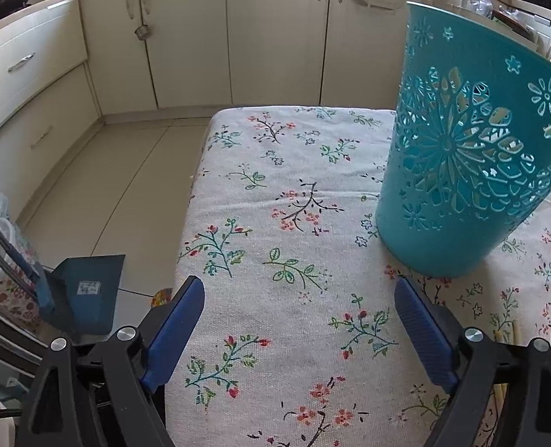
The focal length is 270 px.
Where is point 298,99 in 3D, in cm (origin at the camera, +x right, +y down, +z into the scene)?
(9.1, -51.2, 102.3)

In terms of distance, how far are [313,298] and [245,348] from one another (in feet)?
0.171

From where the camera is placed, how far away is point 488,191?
96mm

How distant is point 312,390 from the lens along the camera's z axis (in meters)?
0.124

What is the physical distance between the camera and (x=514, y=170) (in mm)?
80

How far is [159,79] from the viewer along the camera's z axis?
977 millimetres

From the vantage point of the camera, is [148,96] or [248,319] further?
[148,96]

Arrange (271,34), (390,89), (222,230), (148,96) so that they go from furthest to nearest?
(148,96) → (390,89) → (271,34) → (222,230)

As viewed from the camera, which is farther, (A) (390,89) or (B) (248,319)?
(A) (390,89)

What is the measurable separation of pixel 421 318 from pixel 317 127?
0.246 metres

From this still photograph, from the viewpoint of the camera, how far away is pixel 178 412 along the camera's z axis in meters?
0.112

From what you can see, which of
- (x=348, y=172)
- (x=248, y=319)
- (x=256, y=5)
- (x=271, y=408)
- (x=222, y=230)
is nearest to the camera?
(x=271, y=408)

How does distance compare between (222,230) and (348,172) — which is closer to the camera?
(222,230)

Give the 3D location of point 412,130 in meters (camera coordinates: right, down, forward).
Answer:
(0.072, -0.048, 0.121)

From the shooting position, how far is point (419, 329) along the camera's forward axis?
0.083m

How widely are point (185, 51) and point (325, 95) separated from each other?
2.003 ft

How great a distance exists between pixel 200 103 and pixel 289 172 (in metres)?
1.026

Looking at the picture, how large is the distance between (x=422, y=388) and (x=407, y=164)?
5.27 inches

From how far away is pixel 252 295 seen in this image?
16.3 centimetres

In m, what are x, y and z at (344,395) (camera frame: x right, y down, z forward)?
(0.035, 0.095, 0.121)

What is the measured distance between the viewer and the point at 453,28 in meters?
0.066

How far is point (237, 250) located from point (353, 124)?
0.209 metres

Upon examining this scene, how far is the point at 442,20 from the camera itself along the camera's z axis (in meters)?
0.068
